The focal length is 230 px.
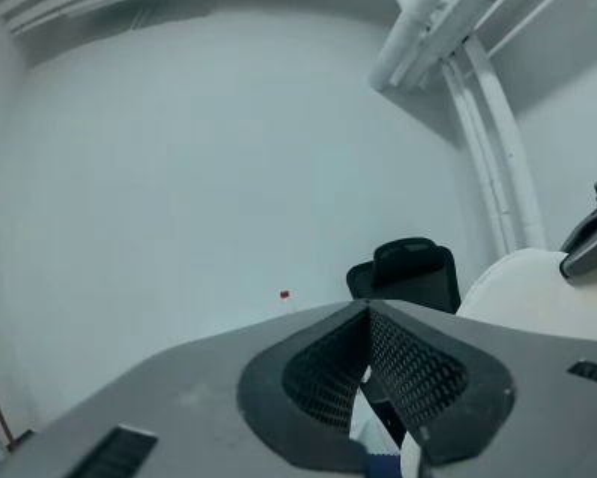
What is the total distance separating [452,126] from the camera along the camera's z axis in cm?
108.9

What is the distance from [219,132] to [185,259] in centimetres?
57.3

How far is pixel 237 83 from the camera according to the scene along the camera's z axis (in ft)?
3.27

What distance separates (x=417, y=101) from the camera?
1.08 meters

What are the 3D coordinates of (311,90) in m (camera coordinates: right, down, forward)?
(0.034, -0.764, 1.024)

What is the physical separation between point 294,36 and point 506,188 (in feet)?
4.65

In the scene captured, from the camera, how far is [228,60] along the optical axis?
3.278 feet

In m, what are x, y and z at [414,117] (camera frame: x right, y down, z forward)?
(0.658, -0.704, 1.069)

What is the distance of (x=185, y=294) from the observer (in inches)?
37.36

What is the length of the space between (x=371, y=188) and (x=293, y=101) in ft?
1.95

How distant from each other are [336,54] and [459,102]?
0.78 metres

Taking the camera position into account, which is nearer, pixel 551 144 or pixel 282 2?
pixel 551 144

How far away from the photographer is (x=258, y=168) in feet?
3.25

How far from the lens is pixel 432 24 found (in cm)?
66.7

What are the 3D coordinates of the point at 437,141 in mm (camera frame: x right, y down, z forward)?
(802, -562, 1073)

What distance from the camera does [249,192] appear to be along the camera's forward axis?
0.98 metres

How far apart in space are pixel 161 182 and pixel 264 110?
57.6 centimetres

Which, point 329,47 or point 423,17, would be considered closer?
point 423,17

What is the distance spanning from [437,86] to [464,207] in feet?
2.75

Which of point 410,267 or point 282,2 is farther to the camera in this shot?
point 282,2

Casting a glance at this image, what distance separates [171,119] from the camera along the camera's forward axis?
970mm
